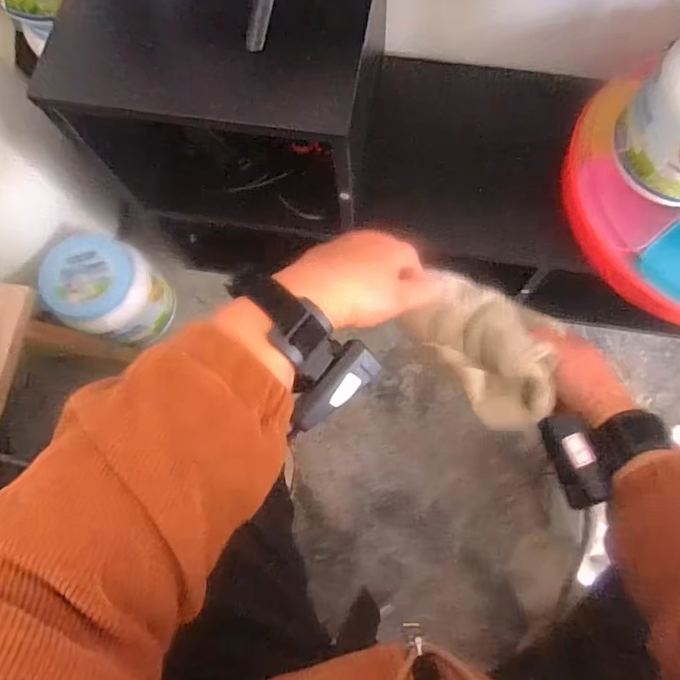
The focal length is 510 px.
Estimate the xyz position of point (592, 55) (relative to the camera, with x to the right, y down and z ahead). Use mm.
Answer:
(332, -373, 634)

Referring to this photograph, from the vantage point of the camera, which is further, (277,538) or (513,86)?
(513,86)

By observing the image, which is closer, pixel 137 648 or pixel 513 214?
pixel 137 648

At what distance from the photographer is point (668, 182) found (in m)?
0.508

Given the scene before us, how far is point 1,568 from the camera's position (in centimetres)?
23.4

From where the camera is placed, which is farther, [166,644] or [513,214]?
[513,214]

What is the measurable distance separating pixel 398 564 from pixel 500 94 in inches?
27.28

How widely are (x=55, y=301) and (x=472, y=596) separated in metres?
0.718

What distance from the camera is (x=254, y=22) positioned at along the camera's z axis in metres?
0.468

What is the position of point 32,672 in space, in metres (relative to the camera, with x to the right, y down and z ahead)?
(-0.121, 0.132, 0.217)

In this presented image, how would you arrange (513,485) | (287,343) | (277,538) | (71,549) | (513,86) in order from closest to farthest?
(71,549) → (287,343) → (277,538) → (513,86) → (513,485)

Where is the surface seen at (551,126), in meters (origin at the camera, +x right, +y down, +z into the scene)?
(0.296, -0.297, 0.680)

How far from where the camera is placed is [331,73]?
65.2cm

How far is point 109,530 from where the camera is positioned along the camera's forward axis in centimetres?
24.9

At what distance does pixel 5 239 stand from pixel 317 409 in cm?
53.4

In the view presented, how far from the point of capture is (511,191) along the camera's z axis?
2.437 feet

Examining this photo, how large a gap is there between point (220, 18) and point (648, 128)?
488 millimetres

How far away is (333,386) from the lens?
0.341 meters

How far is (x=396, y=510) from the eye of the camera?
76.8cm

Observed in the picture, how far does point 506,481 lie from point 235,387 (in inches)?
23.69

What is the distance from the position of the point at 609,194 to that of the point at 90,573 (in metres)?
0.609

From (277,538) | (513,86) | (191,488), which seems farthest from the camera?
(513,86)

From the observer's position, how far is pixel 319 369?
33.7 cm
